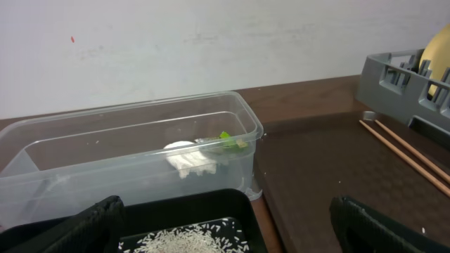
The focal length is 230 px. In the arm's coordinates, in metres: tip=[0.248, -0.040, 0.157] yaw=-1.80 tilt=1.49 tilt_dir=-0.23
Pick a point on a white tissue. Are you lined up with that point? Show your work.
White tissue: pixel (190, 161)
Going straight down, the gripper lands: below the image
Offset right in the image ≈ -0.043 m
Offset up in the image ≈ 0.137 m
Image right, in the arm's axes = (cos(yaw), sin(yaw)) = (cos(-1.80), sin(-1.80)) = (-0.227, -0.974)
Image up, in the arm's axes = (-sin(yaw), cos(yaw)) = (0.974, -0.227)
Move = offset right × image right + offset up × image up = -0.043 × (-0.227, -0.974) + 0.137 × (0.974, -0.227) = (0.143, 0.011) m
New position = tip + move = (0.248, -0.040) + (0.143, 0.011) = (0.391, -0.029) m
Distance to move = √(0.143² + 0.011²) = 0.143 m
Lined up (within 0.02 m)? 0.143 ≥ 0.02, so no
